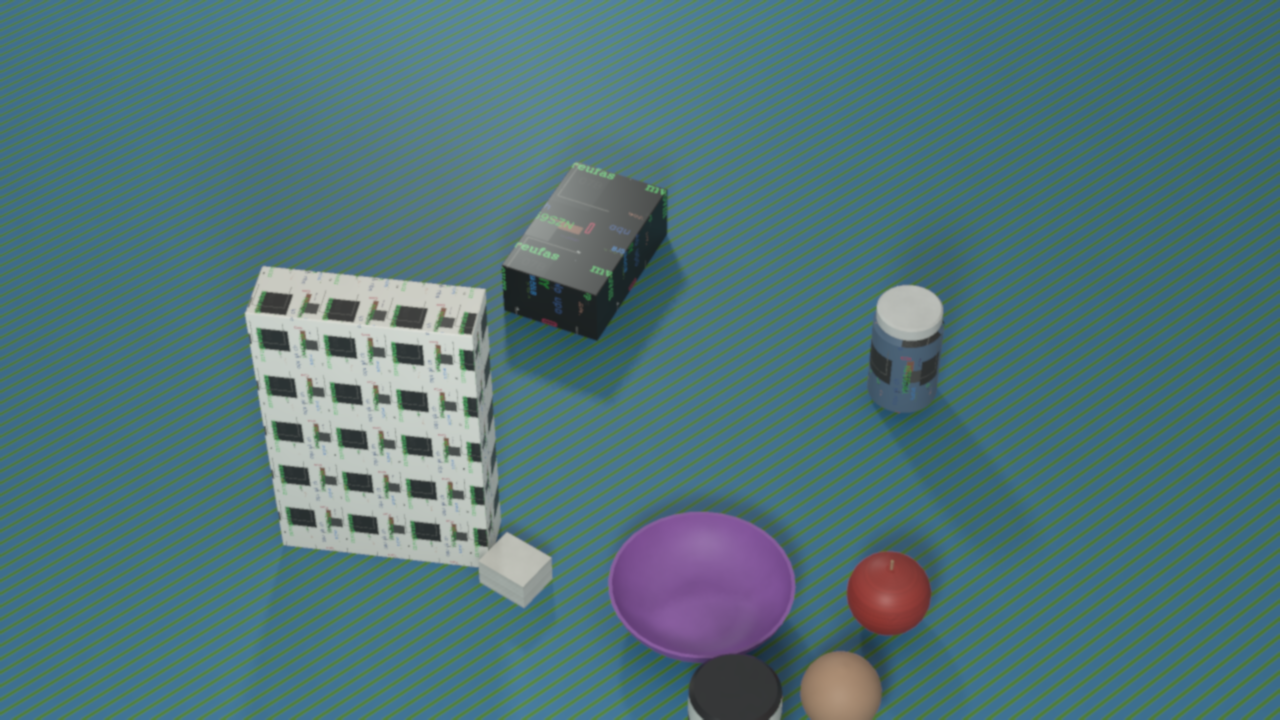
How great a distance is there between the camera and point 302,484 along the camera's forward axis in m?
2.146

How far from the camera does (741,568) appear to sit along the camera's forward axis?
217.7 centimetres

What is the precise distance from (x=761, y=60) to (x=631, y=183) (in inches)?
11.95

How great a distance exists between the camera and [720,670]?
197.9cm

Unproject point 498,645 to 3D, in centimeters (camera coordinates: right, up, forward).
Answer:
(-12.1, -24.4, 213.4)

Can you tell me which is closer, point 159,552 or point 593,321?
point 159,552

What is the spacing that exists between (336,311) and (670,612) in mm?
401

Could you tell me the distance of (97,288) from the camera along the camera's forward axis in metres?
2.436

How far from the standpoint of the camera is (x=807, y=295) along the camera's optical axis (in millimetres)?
2426

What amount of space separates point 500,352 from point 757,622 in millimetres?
404

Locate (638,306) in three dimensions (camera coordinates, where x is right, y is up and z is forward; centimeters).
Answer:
(-0.1, 5.2, 241.6)

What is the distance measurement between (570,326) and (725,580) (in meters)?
0.337

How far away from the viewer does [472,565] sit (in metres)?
2.192

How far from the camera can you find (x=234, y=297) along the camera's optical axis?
242.7 centimetres

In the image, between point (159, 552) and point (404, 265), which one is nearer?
point (159, 552)

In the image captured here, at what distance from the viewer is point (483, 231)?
2490 millimetres
